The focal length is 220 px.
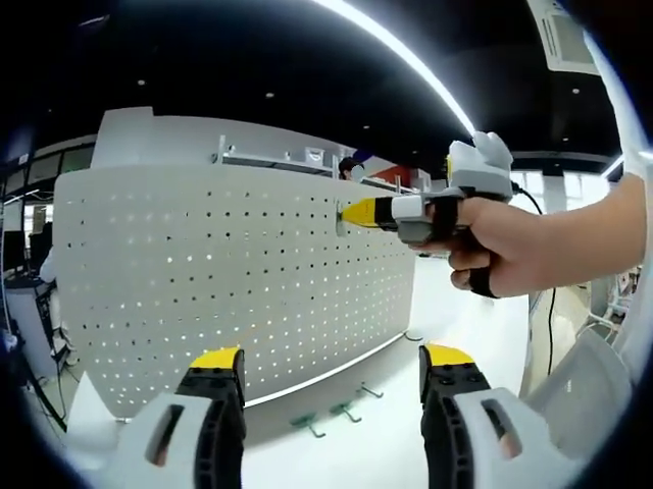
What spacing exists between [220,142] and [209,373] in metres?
2.320

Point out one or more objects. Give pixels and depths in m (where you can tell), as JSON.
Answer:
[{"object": "green hook", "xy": [340, 217]}, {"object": "white perforated mounting plate", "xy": [204, 275], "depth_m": 0.234}, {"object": "white table", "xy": [388, 448]}]

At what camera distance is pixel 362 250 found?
404 mm

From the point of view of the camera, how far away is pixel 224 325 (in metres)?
0.253

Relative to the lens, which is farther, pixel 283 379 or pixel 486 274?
pixel 283 379

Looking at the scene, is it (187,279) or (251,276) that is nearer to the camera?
(187,279)

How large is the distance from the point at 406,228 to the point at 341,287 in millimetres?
209

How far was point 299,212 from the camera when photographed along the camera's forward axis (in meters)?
0.313

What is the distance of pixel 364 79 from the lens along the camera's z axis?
192.4cm

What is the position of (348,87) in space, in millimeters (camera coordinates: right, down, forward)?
(220, -1960, 2055)

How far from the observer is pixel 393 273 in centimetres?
47.9

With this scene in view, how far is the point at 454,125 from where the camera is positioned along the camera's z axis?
9.086 feet

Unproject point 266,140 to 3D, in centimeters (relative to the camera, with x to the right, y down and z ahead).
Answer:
(-89.6, -155.0, 268.2)

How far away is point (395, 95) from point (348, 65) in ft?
2.729

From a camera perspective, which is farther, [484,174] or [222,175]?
[222,175]

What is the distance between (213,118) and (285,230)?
292.2cm

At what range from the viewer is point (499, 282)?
0.489 ft

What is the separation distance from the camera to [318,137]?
320.7 centimetres
